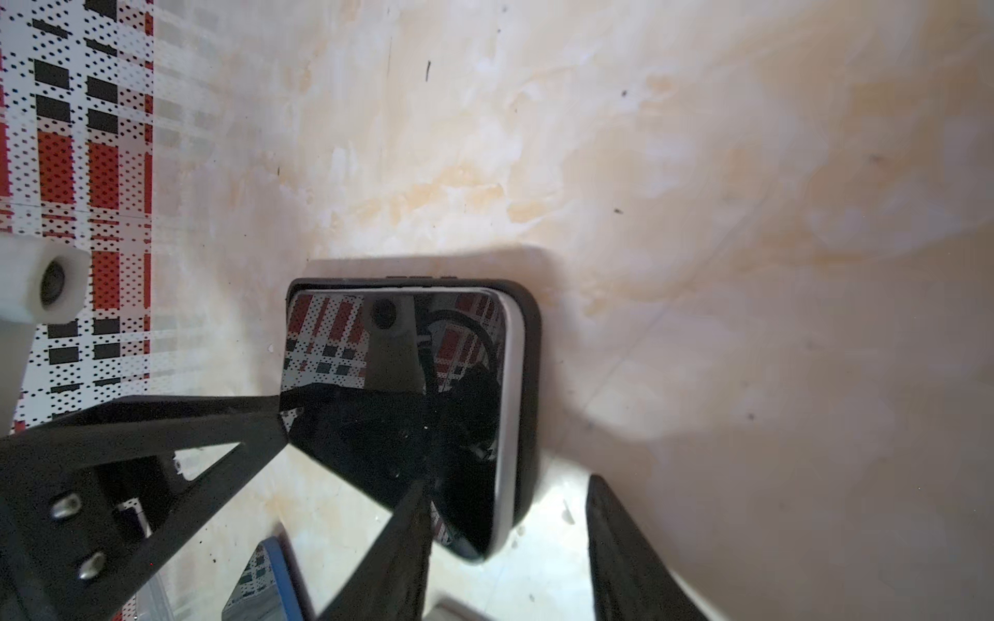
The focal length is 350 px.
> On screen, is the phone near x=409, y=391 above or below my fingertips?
above
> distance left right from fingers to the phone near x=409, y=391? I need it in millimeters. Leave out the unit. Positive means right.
-31
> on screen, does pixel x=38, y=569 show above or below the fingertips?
below
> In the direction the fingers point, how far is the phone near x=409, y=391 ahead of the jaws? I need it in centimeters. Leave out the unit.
3.2
